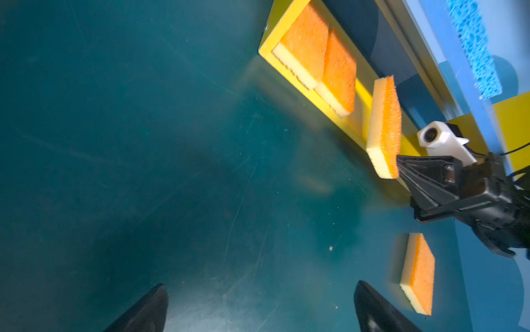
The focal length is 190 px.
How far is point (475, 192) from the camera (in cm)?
21.1
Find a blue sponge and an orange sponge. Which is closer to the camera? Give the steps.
Blue sponge: pixel (464, 13), depth ≈ 16.0 cm
Orange sponge: pixel (335, 89), depth ≈ 24.7 cm
Depths: 16.0 < 24.7
Closer to the camera: blue sponge
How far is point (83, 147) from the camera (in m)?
0.12
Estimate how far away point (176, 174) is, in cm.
14.6
